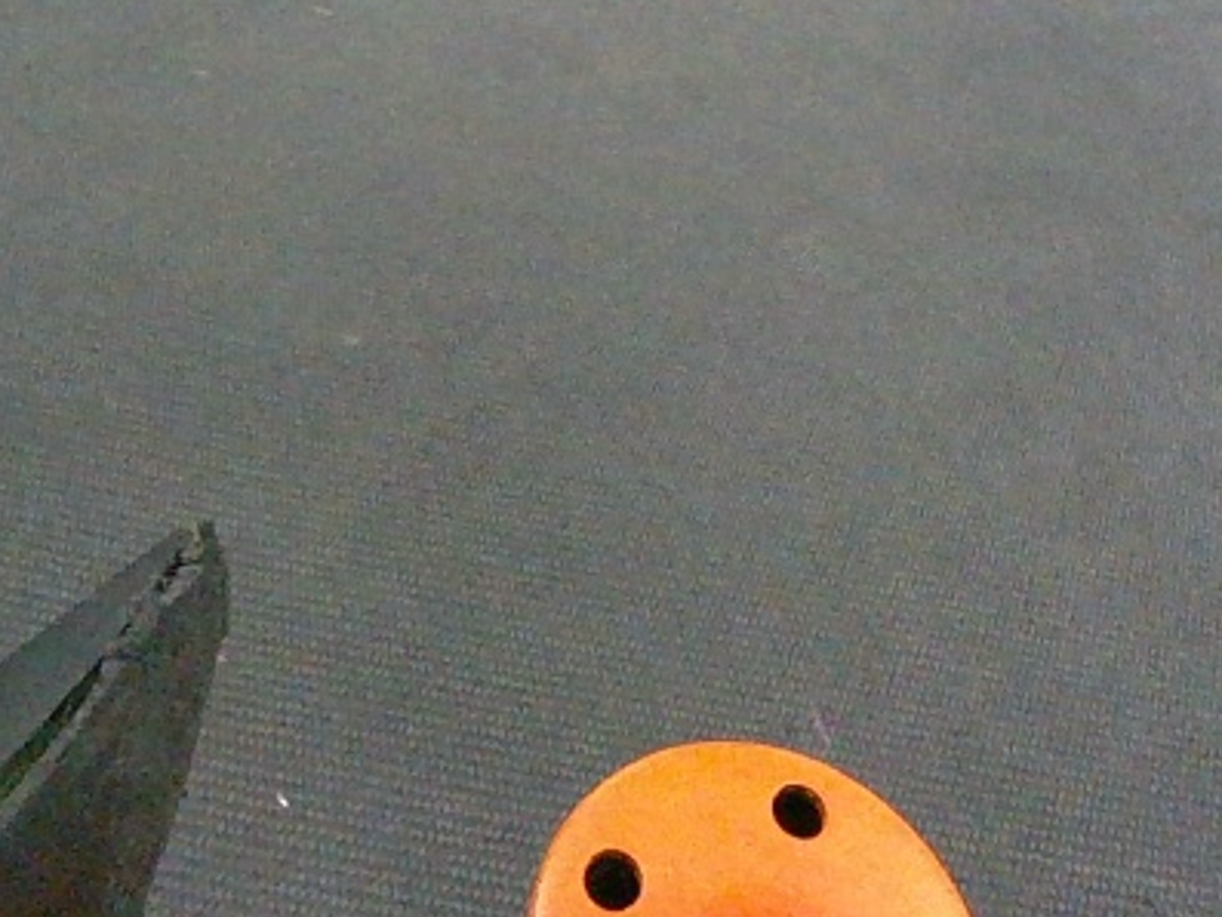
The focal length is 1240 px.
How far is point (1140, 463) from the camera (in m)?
0.28
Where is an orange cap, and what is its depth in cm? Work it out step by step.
Pixel: (727, 869)
Edge pixels: (543, 867), (943, 867)
Span in the image = 943 - 543 = 400 px
True span: about 4.0 cm
Depth = focal length * true span / span in the image = 1240 * 4.0 / 400 = 12.4 cm
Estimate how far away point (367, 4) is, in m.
0.39
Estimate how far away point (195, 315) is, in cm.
27.3
